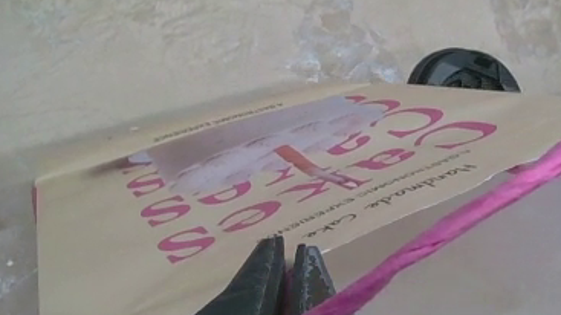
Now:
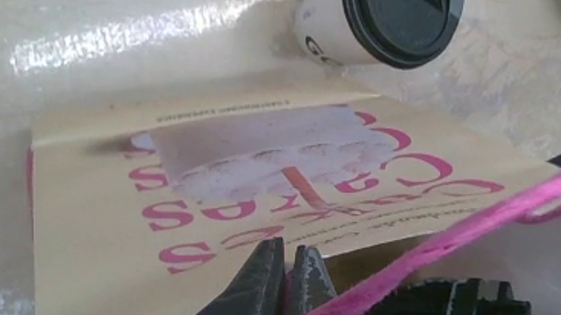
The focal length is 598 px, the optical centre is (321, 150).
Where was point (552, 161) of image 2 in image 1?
out of view
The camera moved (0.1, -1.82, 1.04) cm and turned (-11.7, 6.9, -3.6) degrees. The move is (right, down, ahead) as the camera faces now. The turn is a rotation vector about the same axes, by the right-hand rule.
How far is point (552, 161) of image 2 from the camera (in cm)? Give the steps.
In image 1: out of view, so can't triangulate
Depth ≈ 63.2 cm
